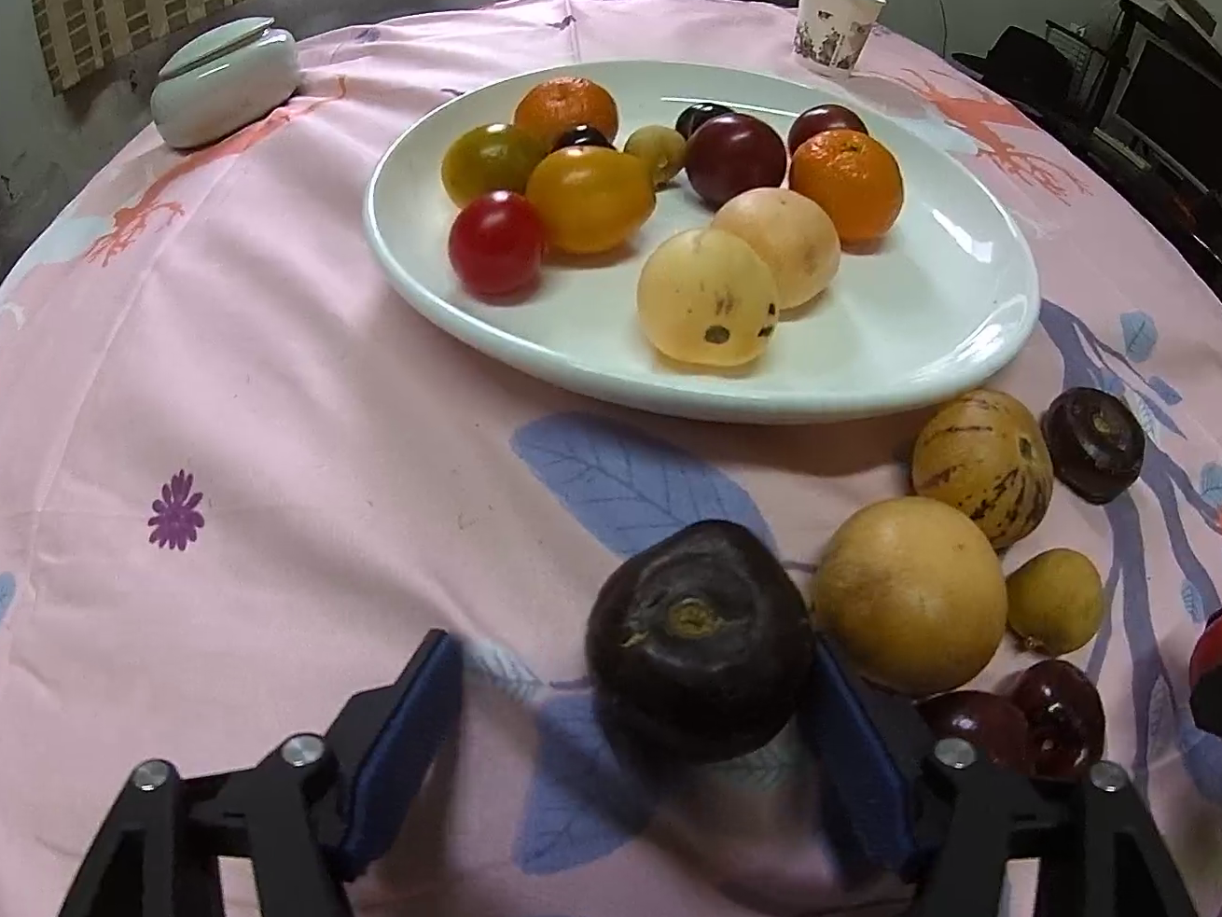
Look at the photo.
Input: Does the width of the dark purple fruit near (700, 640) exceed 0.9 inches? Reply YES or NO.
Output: YES
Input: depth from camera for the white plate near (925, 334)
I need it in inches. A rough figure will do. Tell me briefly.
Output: Depth: 7 inches.
